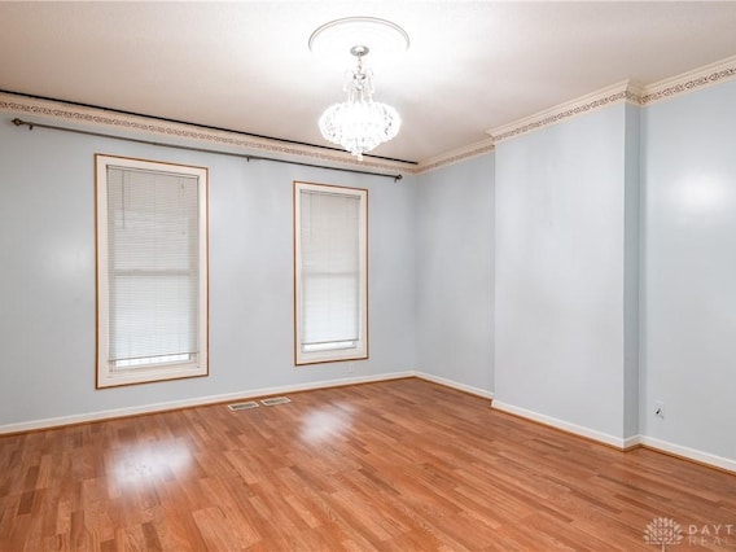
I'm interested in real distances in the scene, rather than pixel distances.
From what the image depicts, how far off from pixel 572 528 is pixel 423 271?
3.93 meters

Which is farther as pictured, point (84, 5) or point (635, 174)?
point (635, 174)

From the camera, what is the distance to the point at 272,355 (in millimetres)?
5133

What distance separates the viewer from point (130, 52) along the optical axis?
308cm

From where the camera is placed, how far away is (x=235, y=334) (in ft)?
16.1

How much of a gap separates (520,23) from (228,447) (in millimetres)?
3510

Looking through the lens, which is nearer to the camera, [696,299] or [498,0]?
[498,0]

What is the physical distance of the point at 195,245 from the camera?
15.5 ft

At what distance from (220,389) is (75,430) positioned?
4.24ft

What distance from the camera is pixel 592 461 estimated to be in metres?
3.30

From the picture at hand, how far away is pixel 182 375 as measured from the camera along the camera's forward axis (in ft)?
15.2

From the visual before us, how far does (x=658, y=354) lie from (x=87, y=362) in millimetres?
4755

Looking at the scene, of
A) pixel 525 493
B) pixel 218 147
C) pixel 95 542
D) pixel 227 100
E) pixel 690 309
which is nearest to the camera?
pixel 95 542

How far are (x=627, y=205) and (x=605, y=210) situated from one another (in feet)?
0.52

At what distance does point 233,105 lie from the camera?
4.05m

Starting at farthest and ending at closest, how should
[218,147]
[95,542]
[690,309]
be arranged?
[218,147], [690,309], [95,542]

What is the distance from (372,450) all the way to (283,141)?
11.0 feet

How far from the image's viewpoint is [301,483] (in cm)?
296

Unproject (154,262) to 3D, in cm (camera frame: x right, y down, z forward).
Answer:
(-205, -13, 452)

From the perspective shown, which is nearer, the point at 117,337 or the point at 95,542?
the point at 95,542

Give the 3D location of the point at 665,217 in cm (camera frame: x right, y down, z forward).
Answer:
(223, -44, 348)

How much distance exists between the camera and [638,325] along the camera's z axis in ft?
11.9

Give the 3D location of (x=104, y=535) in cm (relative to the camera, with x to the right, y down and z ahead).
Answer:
(-133, 131, 237)
